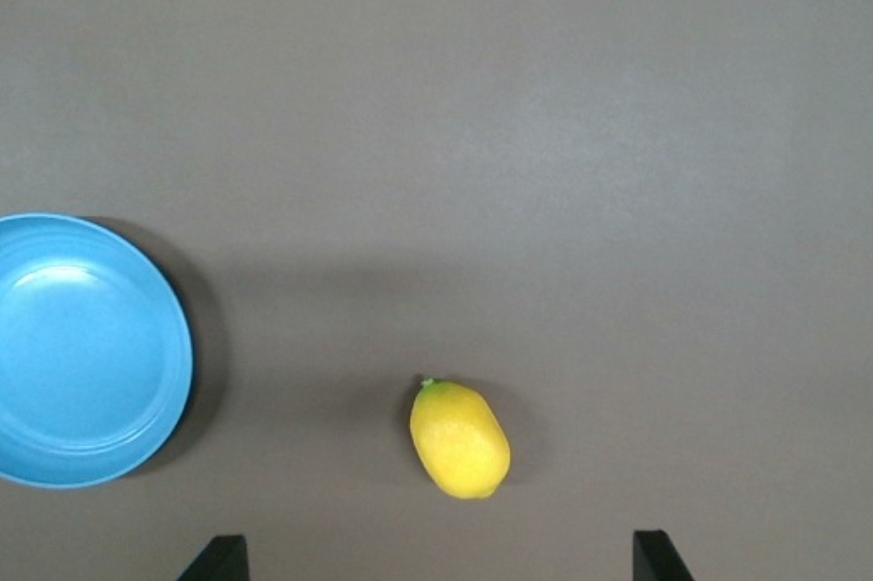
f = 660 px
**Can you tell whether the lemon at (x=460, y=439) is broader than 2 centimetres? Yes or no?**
Yes.

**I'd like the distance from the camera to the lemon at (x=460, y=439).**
It's 43.6 centimetres away.

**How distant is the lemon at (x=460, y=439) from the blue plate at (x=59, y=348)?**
30.3 centimetres

